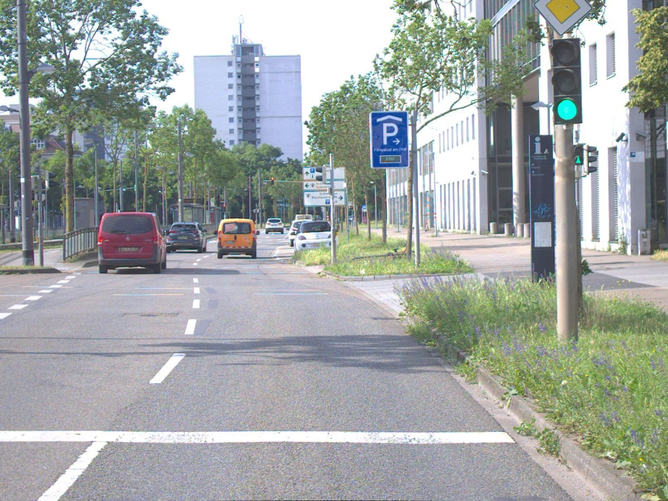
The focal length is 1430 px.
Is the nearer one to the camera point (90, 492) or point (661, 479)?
point (661, 479)

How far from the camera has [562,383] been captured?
10.5 m

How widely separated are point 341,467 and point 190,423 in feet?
7.22

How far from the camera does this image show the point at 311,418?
11110 millimetres

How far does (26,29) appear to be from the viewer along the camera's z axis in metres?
52.8

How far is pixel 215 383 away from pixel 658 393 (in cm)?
514

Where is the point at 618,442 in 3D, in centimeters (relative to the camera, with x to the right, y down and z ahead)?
(168, 112, 845)

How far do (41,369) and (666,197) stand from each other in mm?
29916

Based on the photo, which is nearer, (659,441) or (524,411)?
(659,441)

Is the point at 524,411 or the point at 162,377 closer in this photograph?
the point at 524,411

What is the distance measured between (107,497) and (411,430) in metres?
3.22

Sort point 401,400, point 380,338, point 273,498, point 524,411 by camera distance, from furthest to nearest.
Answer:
point 380,338, point 401,400, point 524,411, point 273,498

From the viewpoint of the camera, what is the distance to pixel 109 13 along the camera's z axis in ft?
171

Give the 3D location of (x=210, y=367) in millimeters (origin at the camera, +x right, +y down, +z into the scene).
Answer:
(-1304, 1220, 15053)

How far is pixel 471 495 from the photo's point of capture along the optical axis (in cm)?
813

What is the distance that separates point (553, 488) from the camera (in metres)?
8.36

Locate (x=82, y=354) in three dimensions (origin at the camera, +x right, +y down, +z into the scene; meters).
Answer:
(-2.91, 1.20, 16.53)

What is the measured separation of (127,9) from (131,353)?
126 ft

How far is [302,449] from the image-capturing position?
31.3ft

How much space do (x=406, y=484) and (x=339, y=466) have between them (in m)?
0.76

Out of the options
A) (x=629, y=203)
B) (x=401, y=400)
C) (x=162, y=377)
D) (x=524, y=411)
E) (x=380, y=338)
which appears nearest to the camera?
(x=524, y=411)

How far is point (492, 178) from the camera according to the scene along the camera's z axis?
76764 mm

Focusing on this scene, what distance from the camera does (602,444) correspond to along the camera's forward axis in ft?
28.9
